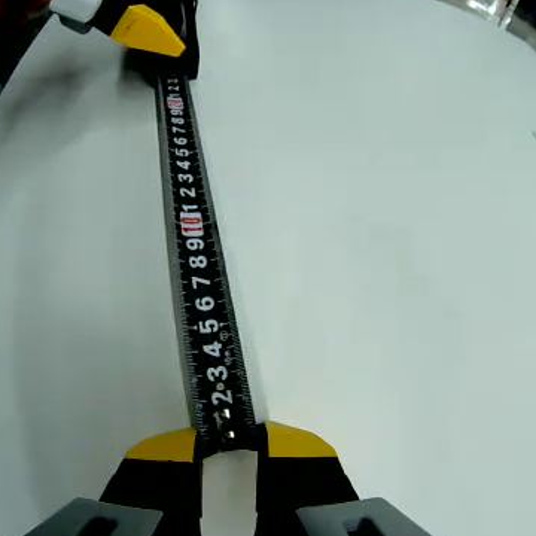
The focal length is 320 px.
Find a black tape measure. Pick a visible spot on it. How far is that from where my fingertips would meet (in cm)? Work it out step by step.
Where the fingertips would meet: pixel (241, 414), depth ~ 12.5 cm
Black tape measure: pixel (213, 356), depth ~ 11.5 cm
Ahead = object depth - fingertip depth = 11.5 - 12.5 = -1.0 cm
Right of the fingertips ~ -1.1 cm
Down from the fingertips ~ -3.0 cm
Total distance = sqrt(ahead**2 + right**2 + down**2) = sqrt((-1.0)**2 + (-1.1)**2 + (-3.0)**2) = 3.3 cm
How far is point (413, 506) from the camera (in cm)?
10.7
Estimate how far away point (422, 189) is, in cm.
17.0
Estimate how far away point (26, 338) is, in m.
0.140
